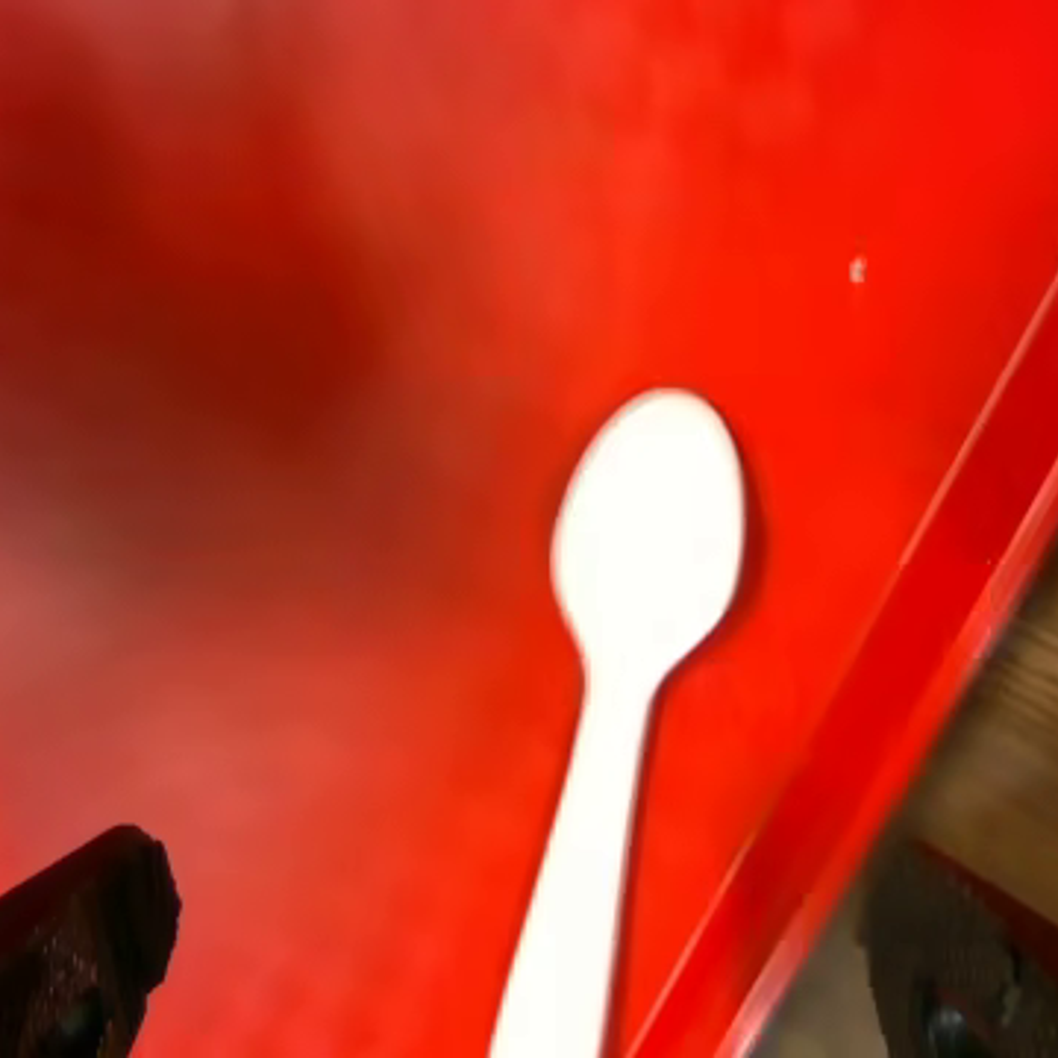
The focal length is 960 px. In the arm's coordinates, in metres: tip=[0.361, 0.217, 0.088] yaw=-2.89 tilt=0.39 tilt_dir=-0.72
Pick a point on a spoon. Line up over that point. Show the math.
Spoon: pixel (648, 533)
Where the gripper would land: (617, 663)
Gap right in the picture: about 0.005 m
Gap up in the picture: about 0.024 m
Picture right, in the arm's axes = (cos(yaw), sin(yaw)) = (cos(-2.89), sin(-2.89)) = (-0.969, -0.249)
Picture up, in the arm's axes = (-sin(yaw), cos(yaw)) = (0.249, -0.969)
Move = gap right * picture right + gap up * picture up = 0.005 * (-0.969, -0.249) + 0.024 * (0.249, -0.969) = (0.001, -0.025) m
Goal = tip + move = (0.361, 0.217) + (0.001, -0.025) = (0.362, 0.192) m
Length of the move = sqrt(0.001^2 + (-0.025)^2) = 0.025 m
Lined up before moving (within 0.02 m)? 0.025 >= 0.02, so no
